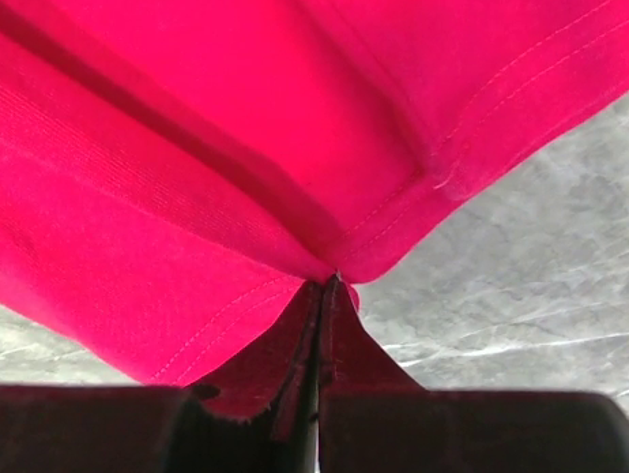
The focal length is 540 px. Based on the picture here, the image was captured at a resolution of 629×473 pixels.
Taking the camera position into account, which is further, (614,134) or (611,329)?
(611,329)

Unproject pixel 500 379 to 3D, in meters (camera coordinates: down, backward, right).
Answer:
(0.065, -0.239, 0.084)

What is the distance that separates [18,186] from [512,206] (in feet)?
0.444

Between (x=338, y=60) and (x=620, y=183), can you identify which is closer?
(x=338, y=60)

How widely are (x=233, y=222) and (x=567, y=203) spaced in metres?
0.101

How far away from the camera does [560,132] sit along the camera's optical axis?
0.428 ft

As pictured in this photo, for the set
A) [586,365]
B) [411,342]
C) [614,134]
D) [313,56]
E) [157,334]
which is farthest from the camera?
[586,365]

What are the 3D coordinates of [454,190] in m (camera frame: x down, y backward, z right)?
(-0.012, -0.140, 0.037)

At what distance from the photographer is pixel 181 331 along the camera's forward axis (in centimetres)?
17.8

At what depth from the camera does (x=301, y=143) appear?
0.134 meters

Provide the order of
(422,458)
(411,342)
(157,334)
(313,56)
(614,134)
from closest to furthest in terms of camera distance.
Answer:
(422,458) → (313,56) → (614,134) → (157,334) → (411,342)

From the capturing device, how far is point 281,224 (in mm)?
148

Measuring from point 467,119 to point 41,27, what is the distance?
95 mm

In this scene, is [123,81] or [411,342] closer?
[123,81]

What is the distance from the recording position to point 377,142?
13.4 centimetres

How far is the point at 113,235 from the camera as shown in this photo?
0.491 ft

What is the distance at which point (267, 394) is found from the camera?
74 millimetres

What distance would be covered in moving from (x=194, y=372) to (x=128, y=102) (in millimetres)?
101

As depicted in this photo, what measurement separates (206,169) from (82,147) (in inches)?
1.14

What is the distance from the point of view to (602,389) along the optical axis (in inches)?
10.25

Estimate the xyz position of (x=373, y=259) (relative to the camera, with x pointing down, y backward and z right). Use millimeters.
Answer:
(7, -158, 18)

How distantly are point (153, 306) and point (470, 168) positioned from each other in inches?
4.08

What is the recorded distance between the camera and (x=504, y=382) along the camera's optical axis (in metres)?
0.242
